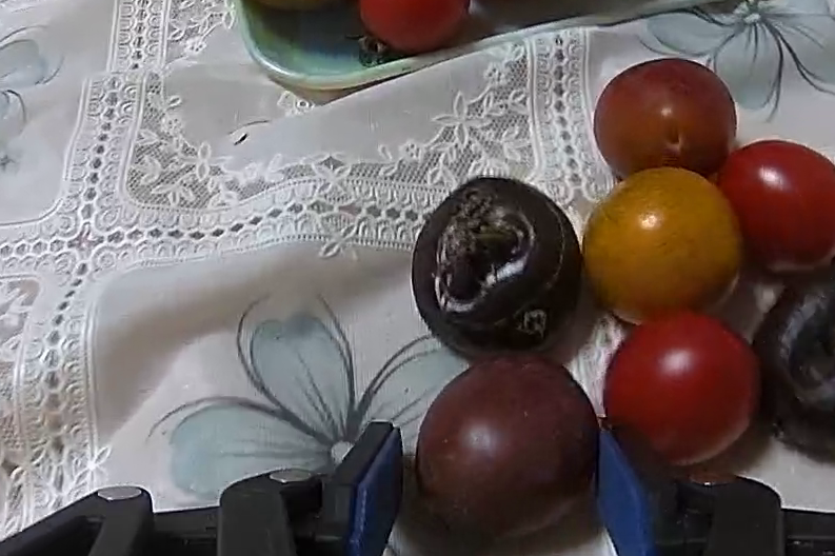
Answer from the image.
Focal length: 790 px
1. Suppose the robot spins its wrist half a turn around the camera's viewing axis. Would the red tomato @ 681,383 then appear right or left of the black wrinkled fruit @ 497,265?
left
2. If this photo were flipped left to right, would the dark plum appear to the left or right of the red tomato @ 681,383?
right
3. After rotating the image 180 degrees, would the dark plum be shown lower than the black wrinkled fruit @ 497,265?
no
